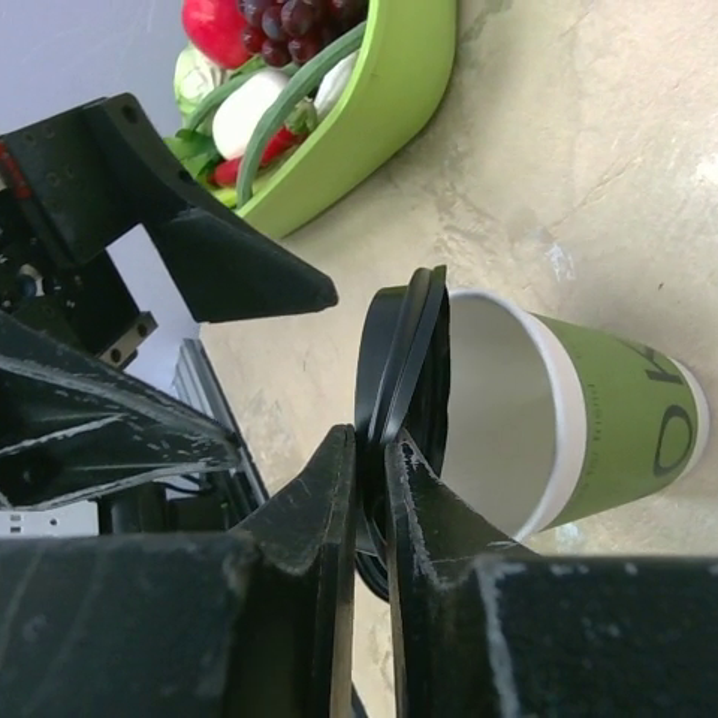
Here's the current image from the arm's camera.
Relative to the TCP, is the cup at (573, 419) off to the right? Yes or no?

yes

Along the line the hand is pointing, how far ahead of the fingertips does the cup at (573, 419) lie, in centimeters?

approx. 1.0 cm

